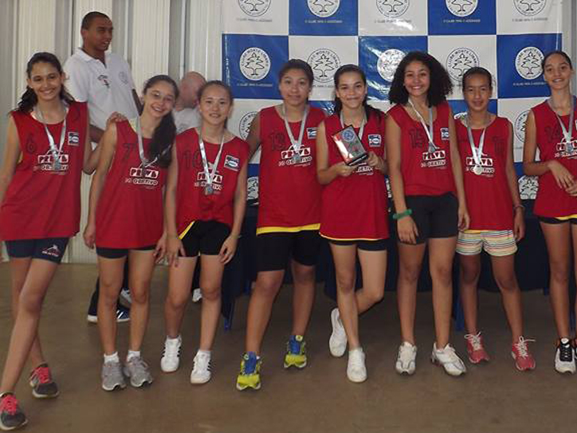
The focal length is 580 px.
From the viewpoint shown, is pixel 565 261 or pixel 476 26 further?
pixel 476 26

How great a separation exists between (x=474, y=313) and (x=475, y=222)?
450 mm

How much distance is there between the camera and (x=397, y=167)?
2329 mm

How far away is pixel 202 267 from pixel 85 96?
153cm

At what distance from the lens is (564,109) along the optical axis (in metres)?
2.48

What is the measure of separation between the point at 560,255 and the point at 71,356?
7.27ft

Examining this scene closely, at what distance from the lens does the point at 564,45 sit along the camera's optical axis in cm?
463

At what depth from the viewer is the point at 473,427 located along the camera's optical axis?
1.98m

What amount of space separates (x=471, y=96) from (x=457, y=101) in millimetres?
1812

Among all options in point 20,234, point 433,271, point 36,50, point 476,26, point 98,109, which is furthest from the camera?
point 36,50

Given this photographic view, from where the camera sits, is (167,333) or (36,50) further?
(36,50)

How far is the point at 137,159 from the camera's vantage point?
2.25 m

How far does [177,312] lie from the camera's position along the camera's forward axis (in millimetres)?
2441

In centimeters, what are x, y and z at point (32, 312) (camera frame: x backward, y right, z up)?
(-206, -90, -33)

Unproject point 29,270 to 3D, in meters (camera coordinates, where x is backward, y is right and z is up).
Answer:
(-2.09, -0.92, -0.19)

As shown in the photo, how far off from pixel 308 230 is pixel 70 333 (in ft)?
4.85

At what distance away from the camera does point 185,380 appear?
240 centimetres

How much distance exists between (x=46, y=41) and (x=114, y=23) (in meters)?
0.59

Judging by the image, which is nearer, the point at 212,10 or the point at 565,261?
the point at 565,261

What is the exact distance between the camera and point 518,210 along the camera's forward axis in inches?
102

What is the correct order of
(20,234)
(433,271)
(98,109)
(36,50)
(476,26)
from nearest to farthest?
(20,234), (433,271), (98,109), (476,26), (36,50)

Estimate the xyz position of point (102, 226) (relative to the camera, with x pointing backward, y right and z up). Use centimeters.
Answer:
(-223, -71, -4)

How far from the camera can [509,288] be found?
8.22 ft
